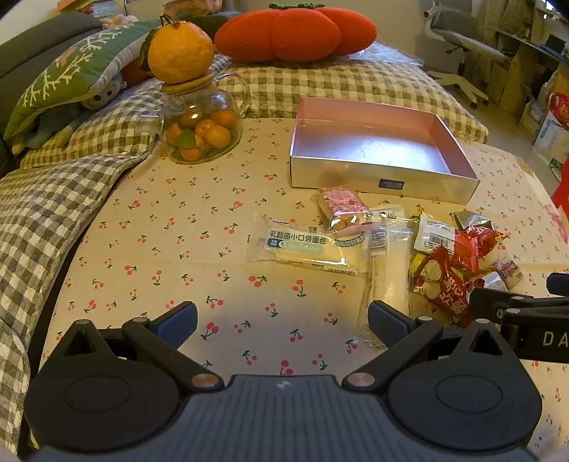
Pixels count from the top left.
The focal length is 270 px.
Measured in 3D, the distance from the pink-topped packet at pixel (341, 210) to the red pumpkin-shaped cushion at pixel (294, 30) is 13.1 inches.
Measured in 3D, the distance from the large citrus at pixel (179, 51) to the spot at (423, 215) is 12.4 inches.
Measured in 3D, the distance from the spot at (296, 187) to the spot at (283, 391) is 10.1 inches.
Measured in 3D, the distance from the spot at (371, 274) to the spot at (127, 288) is 8.9 inches.
